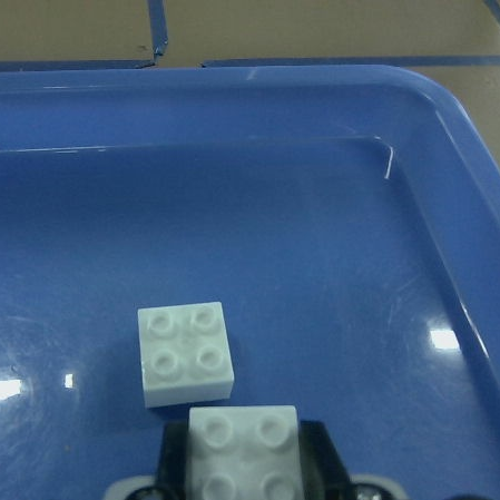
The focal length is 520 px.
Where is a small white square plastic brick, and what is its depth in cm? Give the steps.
Location: (187, 368)
Opposite edges: (140, 358), (229, 350)
Size in pixels = sqrt((229 - 140)**2 + (358 - 350)**2) = 89 px
Physical size ~ 3.2 cm
Depth = focal length * physical size / size in pixels = 520 * 3.2 / 89 = 18.7 cm
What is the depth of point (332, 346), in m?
0.213
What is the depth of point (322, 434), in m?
0.147
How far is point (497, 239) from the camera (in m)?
0.214
